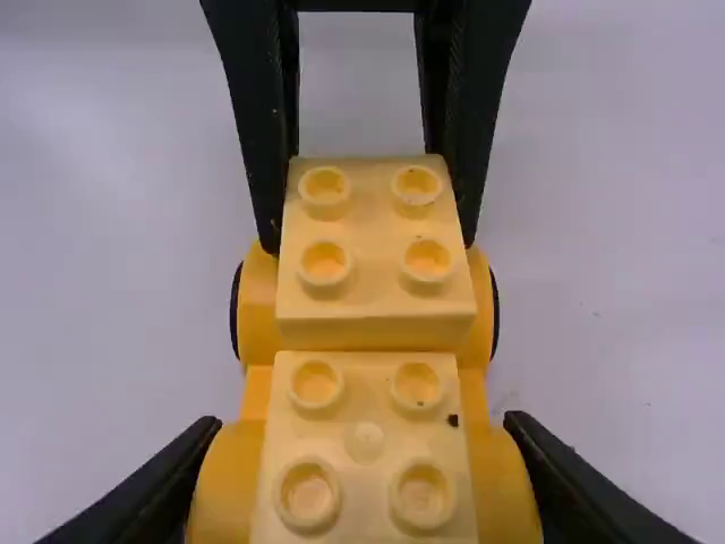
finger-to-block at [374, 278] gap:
1.5 inches
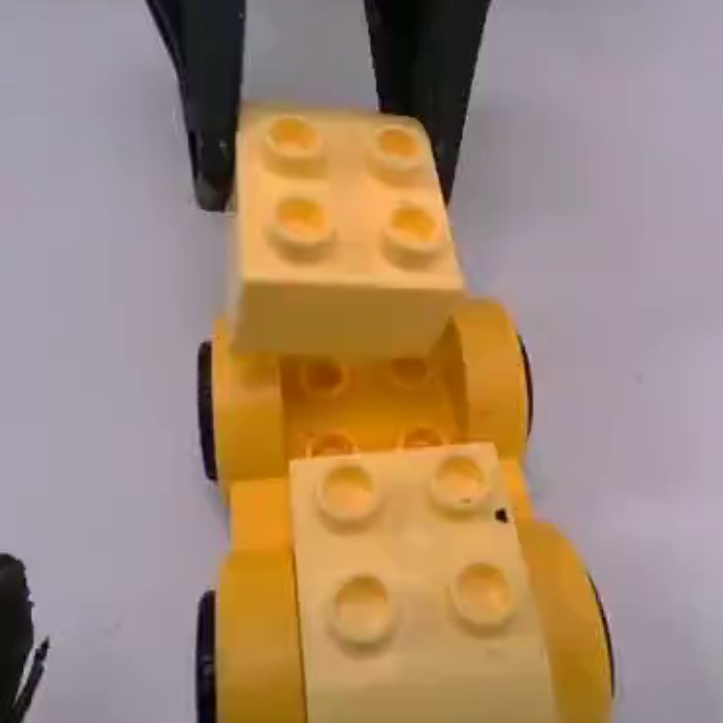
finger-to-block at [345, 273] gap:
1.7 inches
